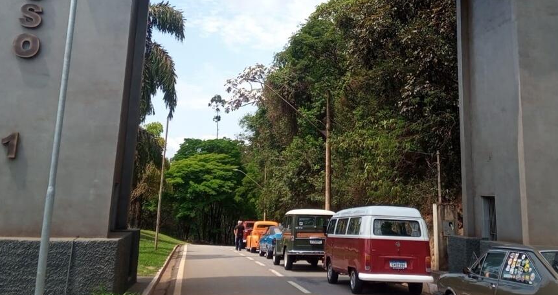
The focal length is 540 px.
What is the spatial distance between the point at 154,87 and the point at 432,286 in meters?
18.6

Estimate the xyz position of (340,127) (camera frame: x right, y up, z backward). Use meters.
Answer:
(3.75, 1.23, -32.96)

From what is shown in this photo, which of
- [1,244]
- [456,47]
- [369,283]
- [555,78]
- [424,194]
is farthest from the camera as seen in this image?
[424,194]

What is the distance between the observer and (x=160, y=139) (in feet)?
144

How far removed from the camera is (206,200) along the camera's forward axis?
59.7m

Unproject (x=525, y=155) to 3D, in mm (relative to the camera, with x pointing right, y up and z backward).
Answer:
(5825, -189, -12409)

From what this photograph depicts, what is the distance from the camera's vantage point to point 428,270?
13.1 meters

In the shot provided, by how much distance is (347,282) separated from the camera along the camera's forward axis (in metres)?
16.2

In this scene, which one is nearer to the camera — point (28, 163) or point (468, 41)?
point (28, 163)

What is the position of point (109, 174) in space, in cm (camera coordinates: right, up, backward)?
(-350, -55, -1170)

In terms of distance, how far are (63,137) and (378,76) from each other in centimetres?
1422

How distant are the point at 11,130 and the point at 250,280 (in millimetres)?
8085

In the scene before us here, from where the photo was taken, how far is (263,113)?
43.5m

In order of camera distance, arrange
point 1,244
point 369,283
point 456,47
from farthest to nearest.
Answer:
1. point 456,47
2. point 369,283
3. point 1,244

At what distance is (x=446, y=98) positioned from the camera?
64.5ft

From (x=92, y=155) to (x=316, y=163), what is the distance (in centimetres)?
2431

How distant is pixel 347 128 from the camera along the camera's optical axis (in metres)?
31.8

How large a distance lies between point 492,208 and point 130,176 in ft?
32.1

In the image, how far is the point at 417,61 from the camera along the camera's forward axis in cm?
1978

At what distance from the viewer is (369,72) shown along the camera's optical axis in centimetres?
2363

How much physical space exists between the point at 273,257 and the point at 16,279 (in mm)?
15891

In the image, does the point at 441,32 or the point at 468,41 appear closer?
the point at 468,41

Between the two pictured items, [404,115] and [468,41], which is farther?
[404,115]
